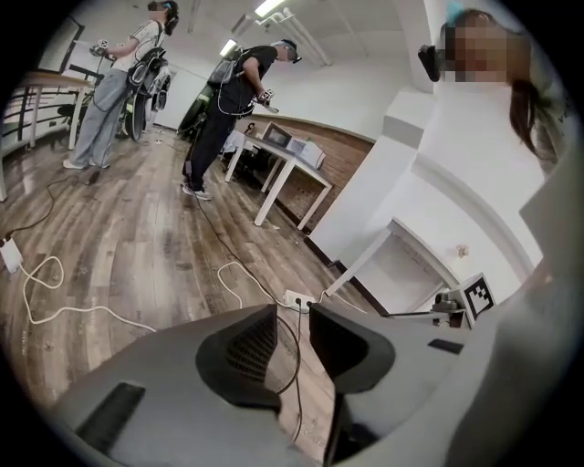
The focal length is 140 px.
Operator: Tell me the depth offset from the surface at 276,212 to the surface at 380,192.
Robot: -31.3 inches
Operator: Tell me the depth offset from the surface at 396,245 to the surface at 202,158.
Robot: -8.8 inches
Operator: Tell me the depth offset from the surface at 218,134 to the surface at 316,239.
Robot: 26.8 inches
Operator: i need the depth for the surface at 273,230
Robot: 57.4 inches
